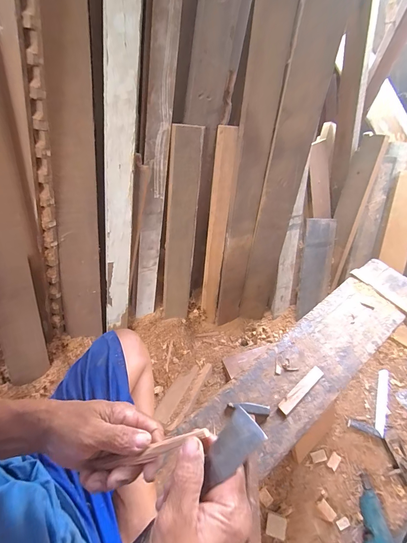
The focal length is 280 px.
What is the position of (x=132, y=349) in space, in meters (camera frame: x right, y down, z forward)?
(-0.152, 0.168, 0.604)

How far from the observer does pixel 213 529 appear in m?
0.221

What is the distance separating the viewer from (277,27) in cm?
77.5

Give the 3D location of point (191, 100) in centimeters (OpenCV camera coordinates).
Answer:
(-3.6, -49.9, 82.3)

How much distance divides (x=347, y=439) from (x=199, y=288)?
2.822 feet

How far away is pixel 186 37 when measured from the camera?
30.38 inches

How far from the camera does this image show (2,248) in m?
0.739

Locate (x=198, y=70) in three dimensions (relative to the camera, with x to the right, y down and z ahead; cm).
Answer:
(-1.5, -56.5, 79.0)

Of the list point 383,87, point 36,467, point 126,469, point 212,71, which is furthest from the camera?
point 383,87

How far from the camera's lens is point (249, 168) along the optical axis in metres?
0.948

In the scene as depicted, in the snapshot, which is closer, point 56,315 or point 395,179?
point 56,315

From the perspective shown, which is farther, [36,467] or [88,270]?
[88,270]

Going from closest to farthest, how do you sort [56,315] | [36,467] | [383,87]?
[36,467] → [56,315] → [383,87]

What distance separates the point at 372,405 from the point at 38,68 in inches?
62.14

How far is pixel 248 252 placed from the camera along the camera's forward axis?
3.659 ft

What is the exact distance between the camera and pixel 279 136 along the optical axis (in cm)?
89.0

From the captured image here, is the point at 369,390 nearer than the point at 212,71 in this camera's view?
No

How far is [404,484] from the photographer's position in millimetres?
1041

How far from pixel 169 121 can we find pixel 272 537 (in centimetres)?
138.2

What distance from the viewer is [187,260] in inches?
41.78

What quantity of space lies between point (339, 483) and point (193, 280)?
968 mm

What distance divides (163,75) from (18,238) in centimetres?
58.7

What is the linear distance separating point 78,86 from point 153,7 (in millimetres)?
298
